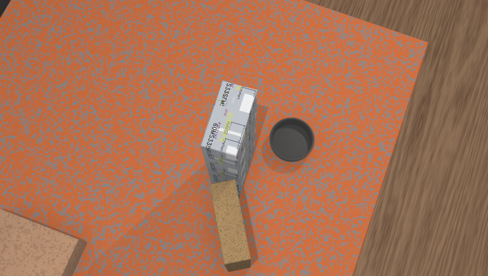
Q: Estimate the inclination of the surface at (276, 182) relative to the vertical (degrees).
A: 90
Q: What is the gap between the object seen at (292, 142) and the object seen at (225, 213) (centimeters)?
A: 8.3
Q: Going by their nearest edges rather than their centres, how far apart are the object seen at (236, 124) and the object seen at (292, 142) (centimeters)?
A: 2.2
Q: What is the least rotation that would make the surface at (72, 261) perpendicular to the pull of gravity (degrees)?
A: 90
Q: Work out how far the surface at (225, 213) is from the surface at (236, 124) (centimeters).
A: 11.1
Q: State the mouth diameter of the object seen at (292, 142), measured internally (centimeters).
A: 5.9
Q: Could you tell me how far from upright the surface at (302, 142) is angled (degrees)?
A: 90
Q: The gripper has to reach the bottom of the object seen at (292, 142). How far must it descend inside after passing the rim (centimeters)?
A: 1.8
